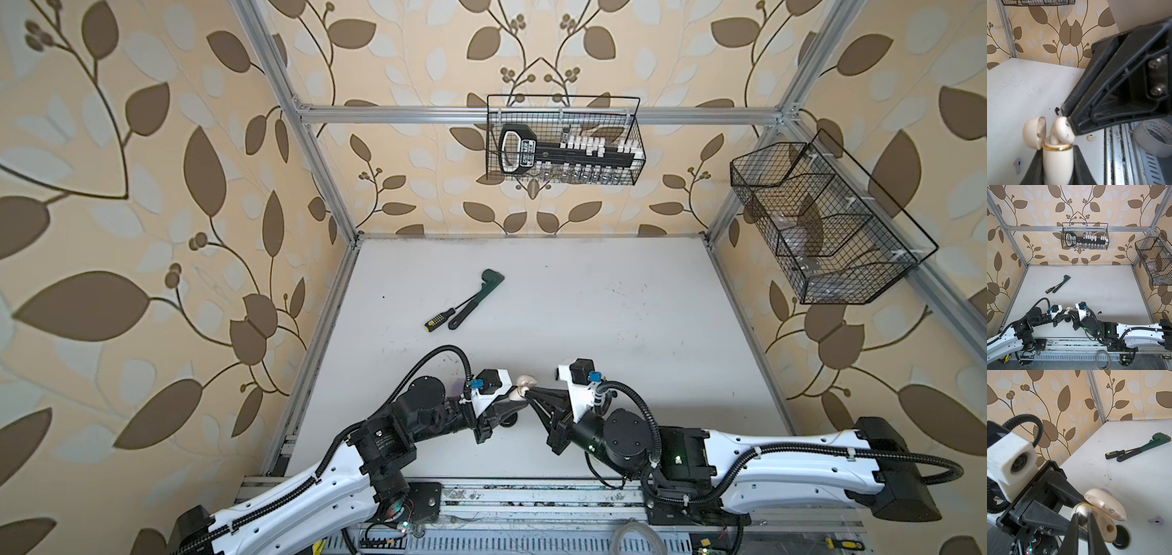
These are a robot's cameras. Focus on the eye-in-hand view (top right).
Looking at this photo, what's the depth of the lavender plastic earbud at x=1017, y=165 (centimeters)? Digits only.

23.7

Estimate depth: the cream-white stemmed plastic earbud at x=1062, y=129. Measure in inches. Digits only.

2.6

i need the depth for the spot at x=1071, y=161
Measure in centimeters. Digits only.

6.6

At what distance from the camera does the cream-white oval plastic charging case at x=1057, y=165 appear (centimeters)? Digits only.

6.1

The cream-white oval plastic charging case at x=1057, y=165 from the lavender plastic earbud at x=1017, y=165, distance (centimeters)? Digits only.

26.3

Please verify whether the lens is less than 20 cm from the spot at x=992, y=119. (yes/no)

no

